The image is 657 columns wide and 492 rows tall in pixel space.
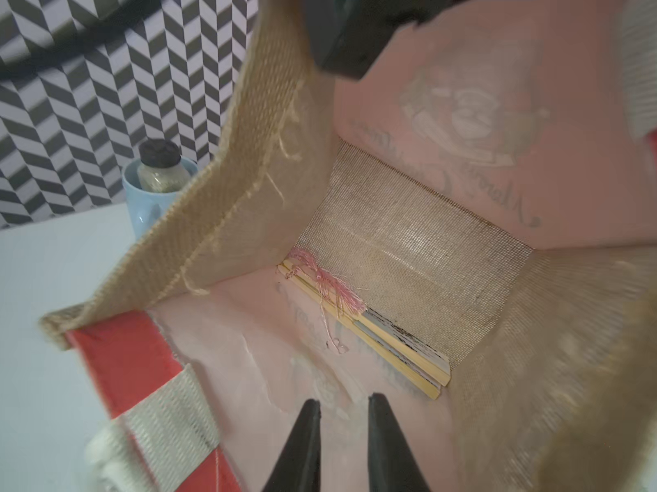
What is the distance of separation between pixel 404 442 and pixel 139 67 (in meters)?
0.520

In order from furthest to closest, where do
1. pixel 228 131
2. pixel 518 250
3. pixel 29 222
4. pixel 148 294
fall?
pixel 29 222 > pixel 518 250 > pixel 148 294 > pixel 228 131

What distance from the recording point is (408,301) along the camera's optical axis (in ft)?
1.068

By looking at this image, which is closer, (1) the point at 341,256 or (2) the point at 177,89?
(1) the point at 341,256

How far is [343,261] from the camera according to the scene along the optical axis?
33.6 centimetres

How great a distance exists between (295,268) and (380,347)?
0.131 m

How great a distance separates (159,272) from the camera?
126 millimetres

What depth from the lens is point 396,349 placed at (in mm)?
317

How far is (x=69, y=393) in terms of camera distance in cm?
25.4

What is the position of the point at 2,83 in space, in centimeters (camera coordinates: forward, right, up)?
(30.0, -37.9, 17.6)

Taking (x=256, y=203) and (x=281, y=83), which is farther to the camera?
(x=256, y=203)

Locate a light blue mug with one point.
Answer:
(145, 211)

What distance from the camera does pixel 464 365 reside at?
0.300 metres

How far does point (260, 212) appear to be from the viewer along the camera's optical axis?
0.164m

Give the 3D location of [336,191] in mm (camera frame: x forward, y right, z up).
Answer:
(316, 8, 57)

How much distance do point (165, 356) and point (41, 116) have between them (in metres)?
0.416

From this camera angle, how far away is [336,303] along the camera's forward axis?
0.331 metres

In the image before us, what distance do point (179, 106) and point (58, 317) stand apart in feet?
1.487
